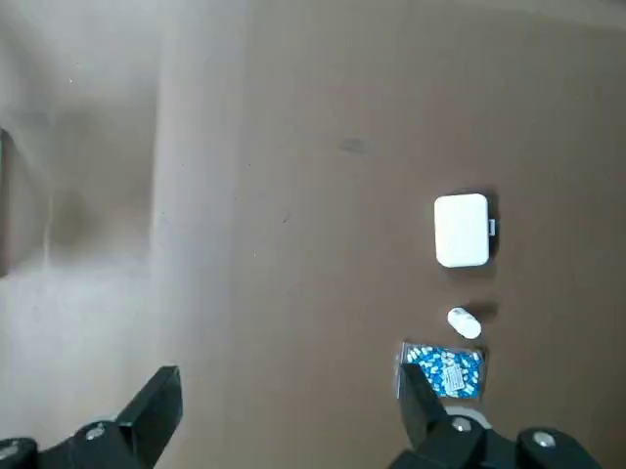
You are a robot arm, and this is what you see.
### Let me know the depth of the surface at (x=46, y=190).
59.3 cm.

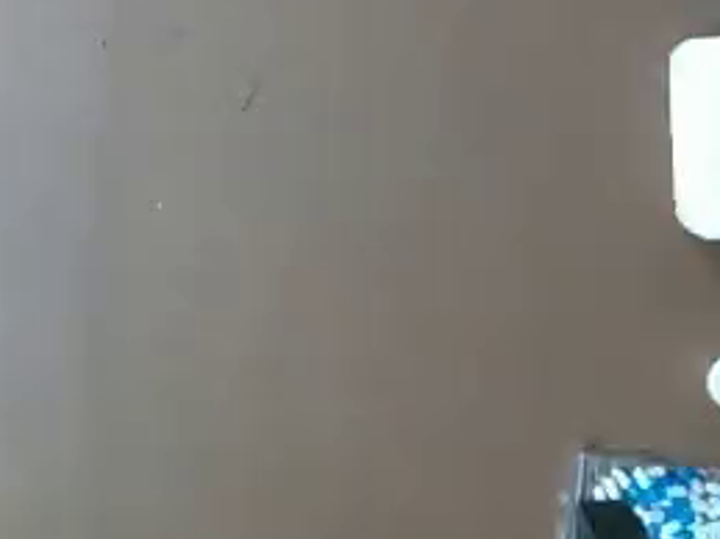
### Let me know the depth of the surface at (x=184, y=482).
64.0 cm.

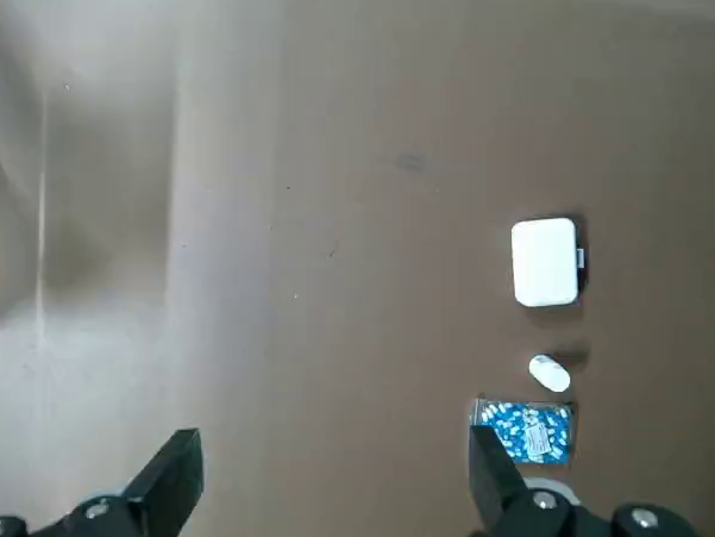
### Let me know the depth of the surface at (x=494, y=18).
57.4 cm.

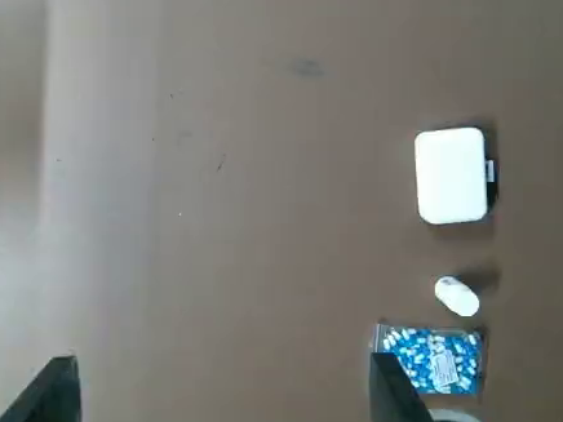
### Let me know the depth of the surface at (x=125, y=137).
58.0 cm.

